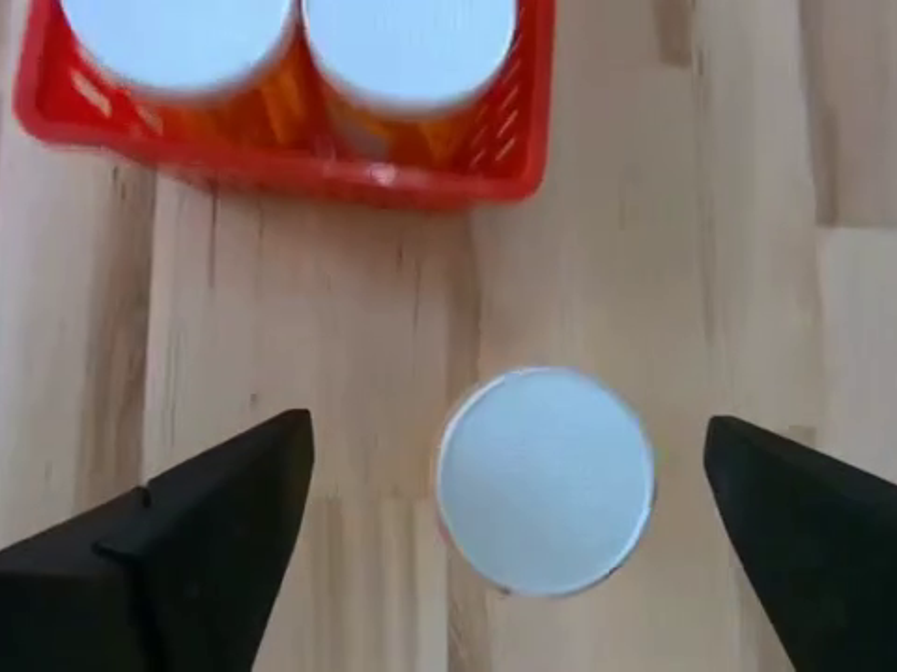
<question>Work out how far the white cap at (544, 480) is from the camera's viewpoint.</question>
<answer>12.1 centimeters</answer>
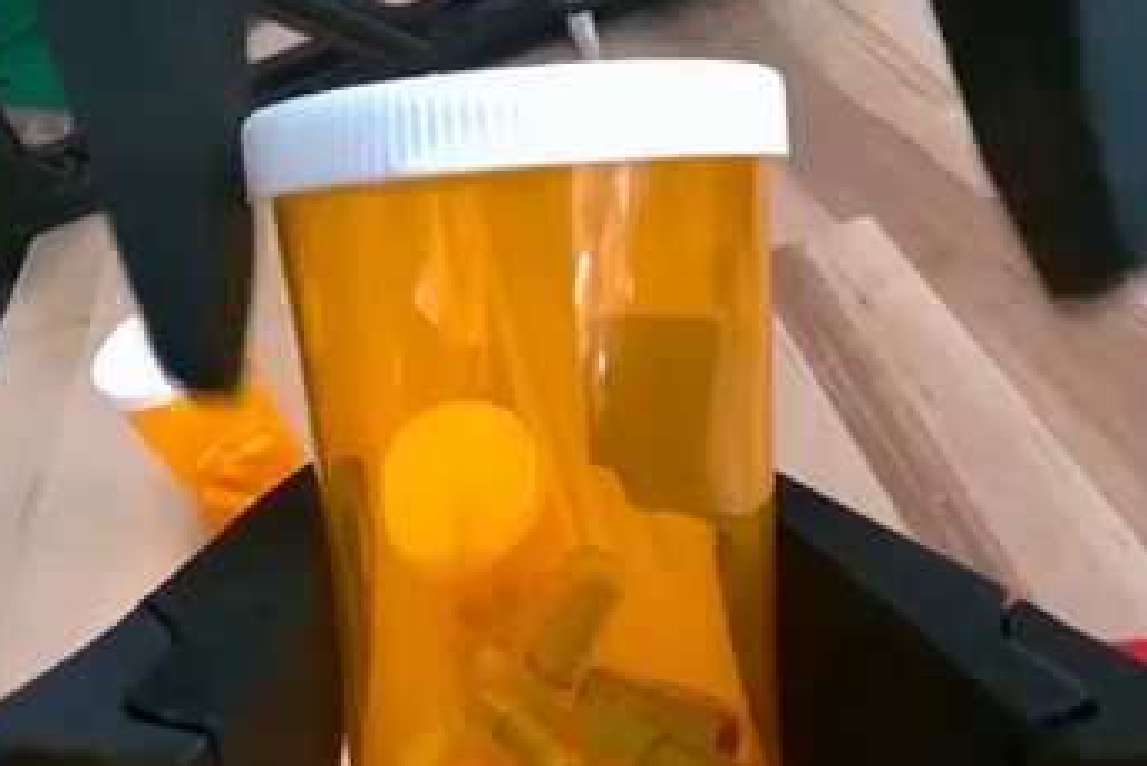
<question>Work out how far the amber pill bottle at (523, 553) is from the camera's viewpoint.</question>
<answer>7.9 centimeters</answer>
